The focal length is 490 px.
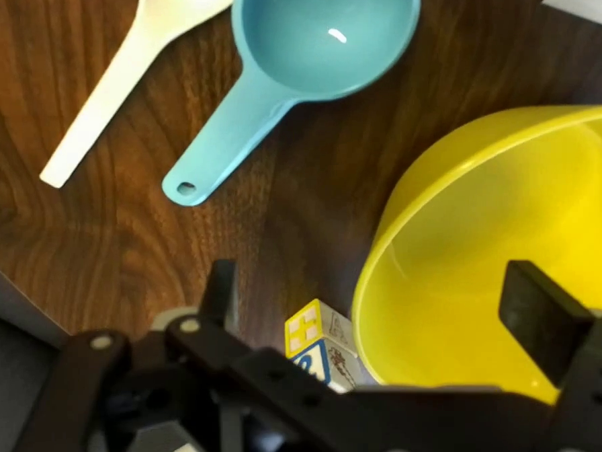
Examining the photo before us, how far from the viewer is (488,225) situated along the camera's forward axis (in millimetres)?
271

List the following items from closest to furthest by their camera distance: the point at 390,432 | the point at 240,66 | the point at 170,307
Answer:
the point at 390,432
the point at 240,66
the point at 170,307

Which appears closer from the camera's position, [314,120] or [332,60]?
[332,60]

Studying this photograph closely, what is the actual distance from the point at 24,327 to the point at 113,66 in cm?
116.7

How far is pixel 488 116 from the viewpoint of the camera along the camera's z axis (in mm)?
227

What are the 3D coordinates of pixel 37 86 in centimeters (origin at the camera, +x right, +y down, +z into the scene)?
(-11.0, -5.8, 20.1)

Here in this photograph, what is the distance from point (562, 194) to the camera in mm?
260

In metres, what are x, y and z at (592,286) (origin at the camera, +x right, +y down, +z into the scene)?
(0.149, 0.031, 0.261)

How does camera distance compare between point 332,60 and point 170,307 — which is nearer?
point 332,60

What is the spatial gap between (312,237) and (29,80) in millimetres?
151

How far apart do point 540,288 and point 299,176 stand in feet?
0.419

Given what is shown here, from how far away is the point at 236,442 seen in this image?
9.8 cm

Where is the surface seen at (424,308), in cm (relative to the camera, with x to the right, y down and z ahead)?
(6.7, 4.5, 27.5)

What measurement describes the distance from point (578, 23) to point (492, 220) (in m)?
0.100

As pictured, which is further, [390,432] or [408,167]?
[408,167]

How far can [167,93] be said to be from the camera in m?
0.208

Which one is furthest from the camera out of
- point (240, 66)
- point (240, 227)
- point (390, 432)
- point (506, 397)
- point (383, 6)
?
point (240, 227)

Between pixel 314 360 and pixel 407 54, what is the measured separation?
0.158 meters

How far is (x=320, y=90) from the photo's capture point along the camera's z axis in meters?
0.185

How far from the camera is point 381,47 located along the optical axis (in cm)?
17.9

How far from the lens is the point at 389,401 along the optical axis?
93 mm

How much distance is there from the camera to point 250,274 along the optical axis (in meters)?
0.276

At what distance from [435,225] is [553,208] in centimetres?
6.1
